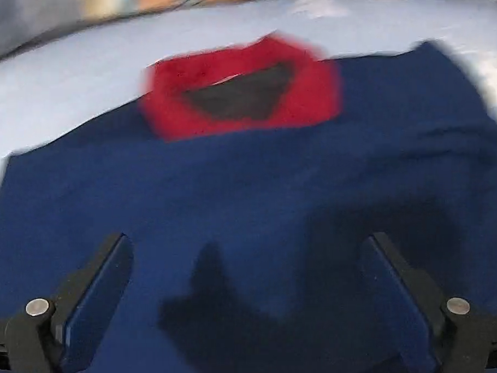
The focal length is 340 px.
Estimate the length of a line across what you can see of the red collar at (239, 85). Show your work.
Actual size: about 19.2 cm
Endpoints: (145, 95), (337, 75)
Size in the image = sqrt((337 - 145)^2 + (95 - 75)^2) = 193 px
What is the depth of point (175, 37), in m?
0.45
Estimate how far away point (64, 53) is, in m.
0.46
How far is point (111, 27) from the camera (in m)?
0.50
